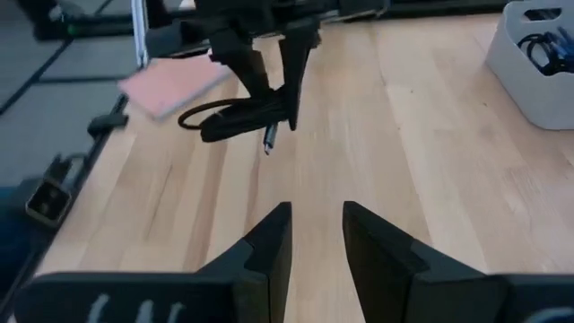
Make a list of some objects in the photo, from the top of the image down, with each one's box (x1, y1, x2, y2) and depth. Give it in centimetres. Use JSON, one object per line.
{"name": "white plastic bin", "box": [487, 0, 574, 130], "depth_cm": 34.6}
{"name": "pink notebook", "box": [118, 55, 230, 120], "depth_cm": 46.6}

